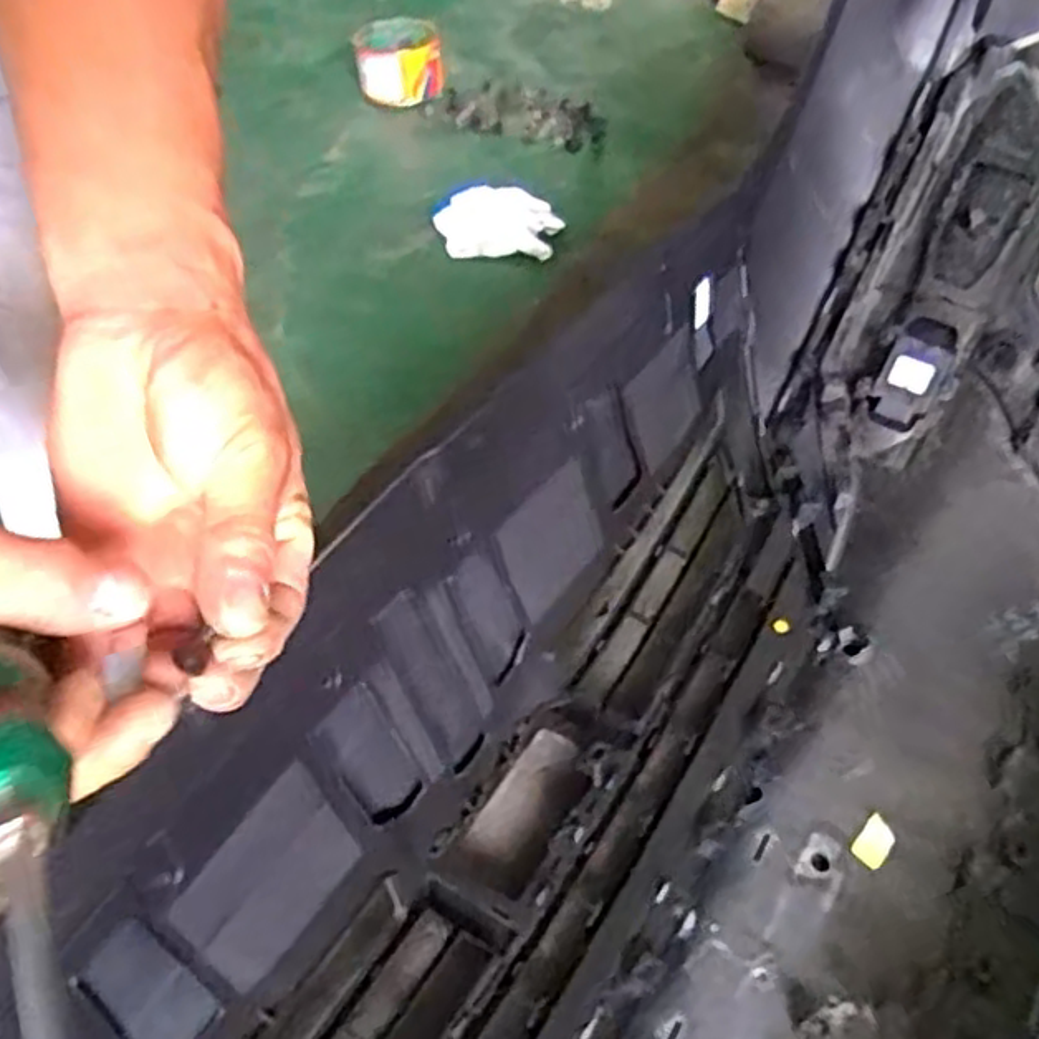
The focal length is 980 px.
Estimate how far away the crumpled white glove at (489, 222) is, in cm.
149.8
